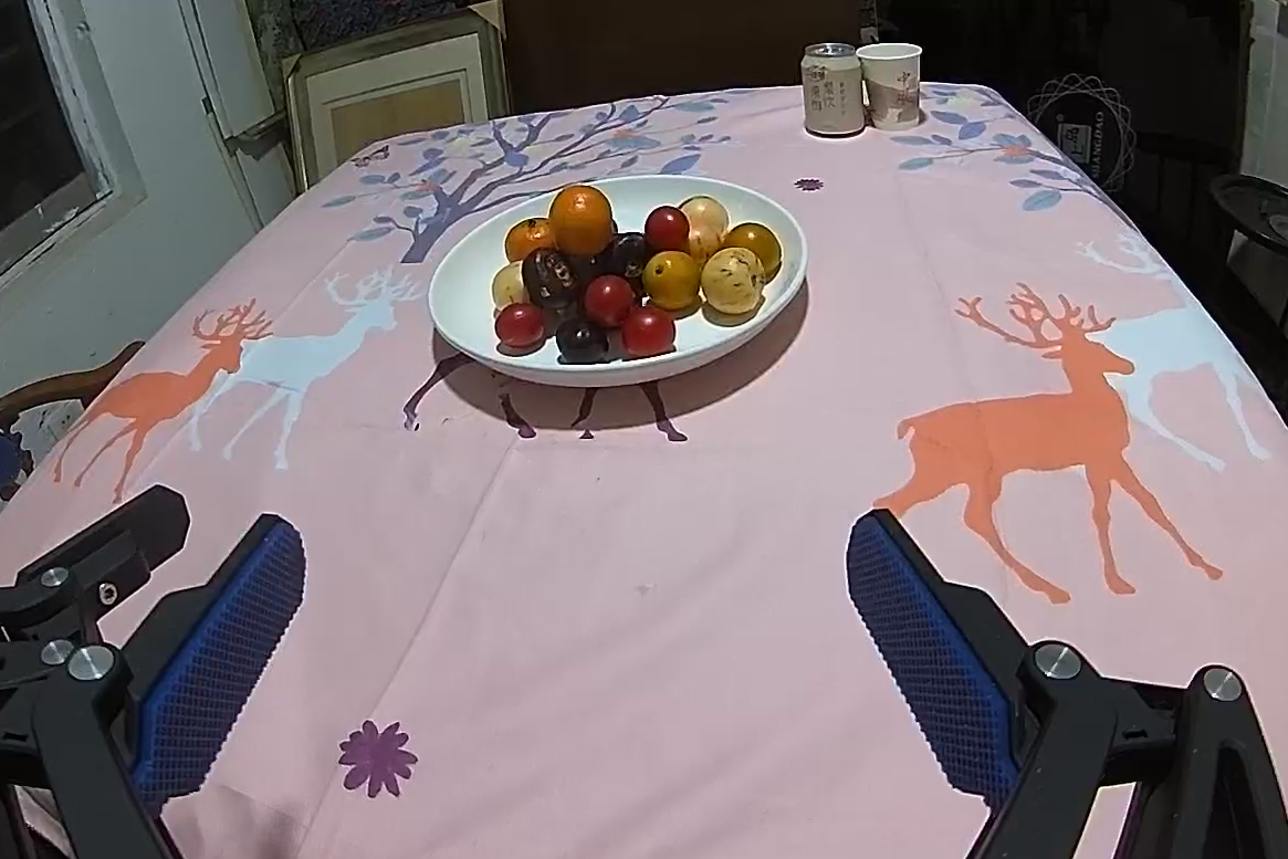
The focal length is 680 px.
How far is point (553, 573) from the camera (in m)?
0.30
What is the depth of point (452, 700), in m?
0.25
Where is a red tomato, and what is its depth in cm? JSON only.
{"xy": [669, 230], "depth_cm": 43.1}
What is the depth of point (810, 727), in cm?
21.0
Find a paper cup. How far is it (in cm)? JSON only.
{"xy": [890, 65], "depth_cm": 60.9}
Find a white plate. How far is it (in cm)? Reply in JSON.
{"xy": [460, 300], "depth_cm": 47.4}
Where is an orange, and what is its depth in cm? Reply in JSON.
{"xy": [583, 210], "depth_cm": 42.9}
